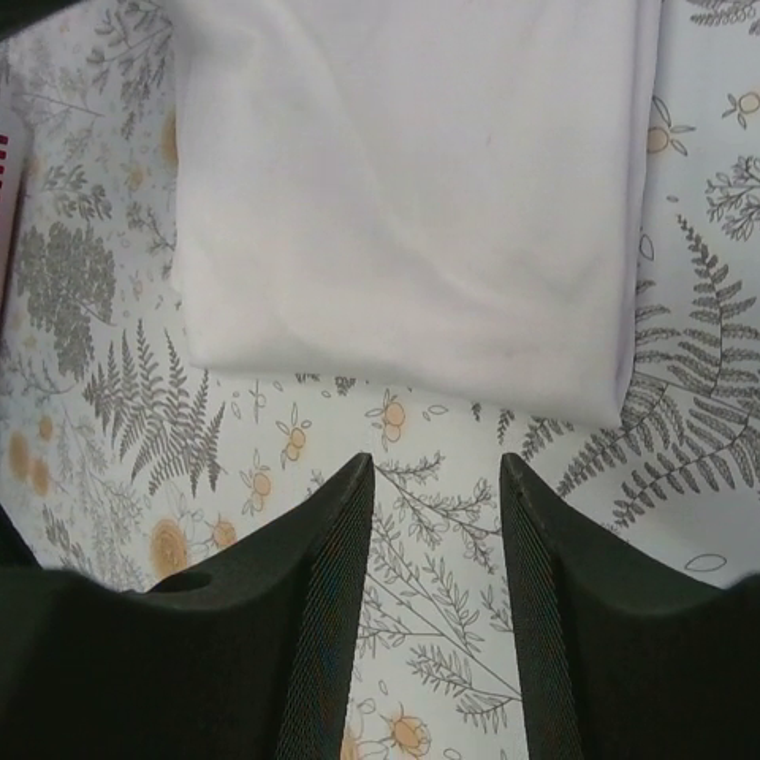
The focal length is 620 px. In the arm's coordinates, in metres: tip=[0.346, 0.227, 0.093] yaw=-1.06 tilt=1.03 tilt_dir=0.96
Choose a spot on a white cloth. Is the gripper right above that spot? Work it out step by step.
White cloth: at (410, 189)
Going straight down, the gripper lands at: (571, 446)
Gap right in the picture ≈ -0.047 m
Gap up in the picture ≈ 0.090 m
Picture right, in the arm's axes = (cos(yaw), sin(yaw)) = (cos(-1.06), sin(-1.06)) = (0.489, -0.872)
Picture up, in the arm's axes = (-sin(yaw), cos(yaw)) = (0.872, 0.489)
Move = gap right × picture right + gap up × picture up = -0.047 × (0.489, -0.872) + 0.090 × (0.872, 0.489) = (0.055, 0.085) m
Goal = tip + move = (0.346, 0.227) + (0.055, 0.085) = (0.401, 0.312) m
Length of the move = √(0.055² + 0.085²) = 0.101 m
Lined up (within 0.02 m)? 0.101 ≥ 0.02, so no
